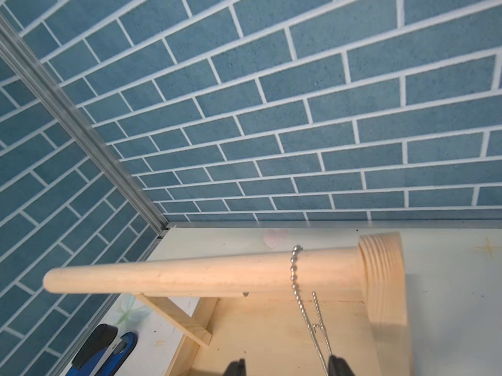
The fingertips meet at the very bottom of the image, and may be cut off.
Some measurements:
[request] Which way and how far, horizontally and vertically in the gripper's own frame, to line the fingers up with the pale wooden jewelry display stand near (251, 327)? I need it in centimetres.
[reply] 4.5 left, 22.2 down
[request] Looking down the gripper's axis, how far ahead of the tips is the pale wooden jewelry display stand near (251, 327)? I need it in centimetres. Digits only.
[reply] 22.2
